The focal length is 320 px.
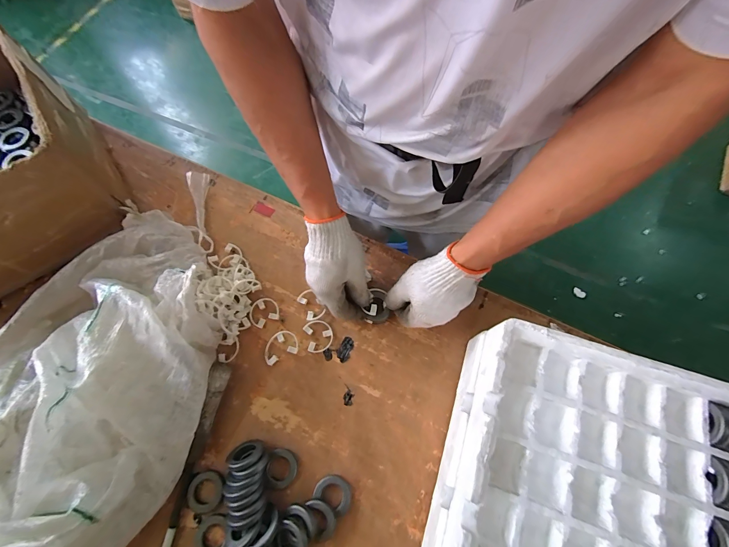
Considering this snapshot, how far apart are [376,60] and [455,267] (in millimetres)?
213

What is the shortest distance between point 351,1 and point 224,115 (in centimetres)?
169.8

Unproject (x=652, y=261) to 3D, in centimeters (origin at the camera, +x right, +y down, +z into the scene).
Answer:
(121.4, -4.9, 132.9)

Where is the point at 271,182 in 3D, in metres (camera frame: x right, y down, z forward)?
(-0.435, -0.427, 1.477)

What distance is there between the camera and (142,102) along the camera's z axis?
1.790 meters

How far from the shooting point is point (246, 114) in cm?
33.3

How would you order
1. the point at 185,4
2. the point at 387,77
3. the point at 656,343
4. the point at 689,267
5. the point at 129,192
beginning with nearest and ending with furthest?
1. the point at 387,77
2. the point at 129,192
3. the point at 656,343
4. the point at 689,267
5. the point at 185,4

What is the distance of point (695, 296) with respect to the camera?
1287mm

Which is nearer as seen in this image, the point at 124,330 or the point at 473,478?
the point at 473,478

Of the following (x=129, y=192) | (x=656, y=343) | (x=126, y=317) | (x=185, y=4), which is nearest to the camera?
(x=126, y=317)

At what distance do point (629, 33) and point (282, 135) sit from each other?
0.293 m

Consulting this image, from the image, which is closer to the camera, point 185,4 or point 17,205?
point 17,205

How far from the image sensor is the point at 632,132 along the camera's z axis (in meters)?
0.238

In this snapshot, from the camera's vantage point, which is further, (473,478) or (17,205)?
(17,205)

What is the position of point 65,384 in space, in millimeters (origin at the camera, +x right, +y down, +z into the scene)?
(-320, 119, 337)

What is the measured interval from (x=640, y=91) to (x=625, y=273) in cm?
138.3

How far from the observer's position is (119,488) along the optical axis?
13.18 inches

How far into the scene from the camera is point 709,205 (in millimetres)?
1463

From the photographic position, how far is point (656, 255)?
133.3cm

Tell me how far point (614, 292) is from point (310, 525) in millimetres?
1406

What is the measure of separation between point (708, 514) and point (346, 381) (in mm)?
379

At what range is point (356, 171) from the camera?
1.382 ft

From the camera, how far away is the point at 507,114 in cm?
25.4
